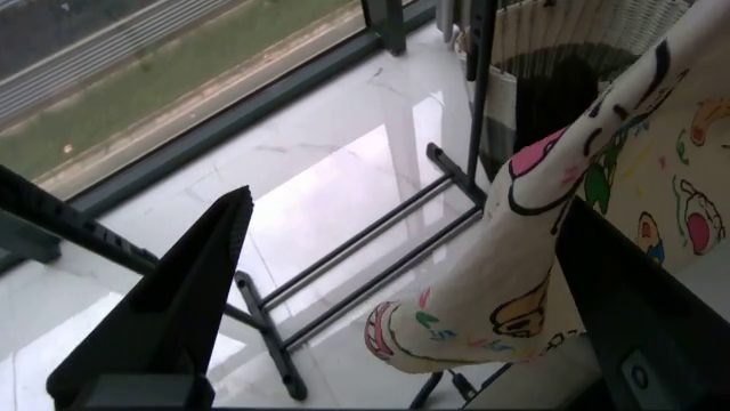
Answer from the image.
I'd like the distance from the camera to the spot at column 319, row 243.
[1] 67.8 cm [2] 196.0 cm [3] 115.3 cm
3
Give the depth of the spot at column 445, row 67 relative to the camera.
[1] 201.7 cm [2] 142.7 cm
2
which is deeper the spot at column 222, row 363 or the spot at column 522, row 107
[1] the spot at column 222, row 363 [2] the spot at column 522, row 107
1
depth from camera for the spot at column 248, row 306
[1] 226.2 cm [2] 105.6 cm [3] 484.5 cm
2
